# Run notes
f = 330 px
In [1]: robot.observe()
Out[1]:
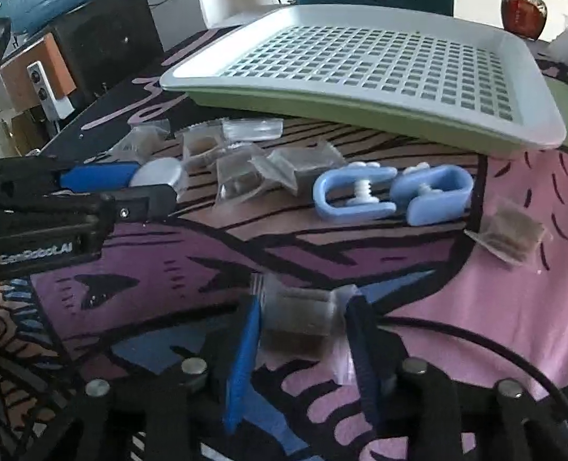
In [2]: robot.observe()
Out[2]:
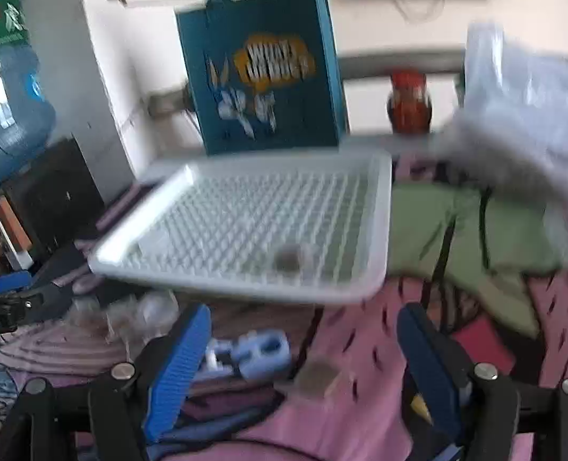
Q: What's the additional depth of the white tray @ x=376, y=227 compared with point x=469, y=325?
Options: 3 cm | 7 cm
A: 7 cm
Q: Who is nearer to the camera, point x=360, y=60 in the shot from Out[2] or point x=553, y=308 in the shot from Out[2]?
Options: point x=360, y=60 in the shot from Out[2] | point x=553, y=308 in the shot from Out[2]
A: point x=553, y=308 in the shot from Out[2]
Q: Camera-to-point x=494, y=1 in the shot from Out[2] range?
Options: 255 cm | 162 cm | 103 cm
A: 103 cm
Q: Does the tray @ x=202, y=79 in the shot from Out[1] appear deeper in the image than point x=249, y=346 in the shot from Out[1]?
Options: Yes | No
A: Yes
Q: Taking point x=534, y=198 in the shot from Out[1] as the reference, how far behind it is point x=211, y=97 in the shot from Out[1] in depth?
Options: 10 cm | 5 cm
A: 10 cm
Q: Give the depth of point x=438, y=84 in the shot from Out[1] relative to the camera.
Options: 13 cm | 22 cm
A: 22 cm
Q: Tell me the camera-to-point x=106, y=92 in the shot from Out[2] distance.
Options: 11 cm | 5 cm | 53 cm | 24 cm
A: 53 cm
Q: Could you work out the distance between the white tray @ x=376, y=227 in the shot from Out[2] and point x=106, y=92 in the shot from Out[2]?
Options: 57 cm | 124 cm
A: 57 cm
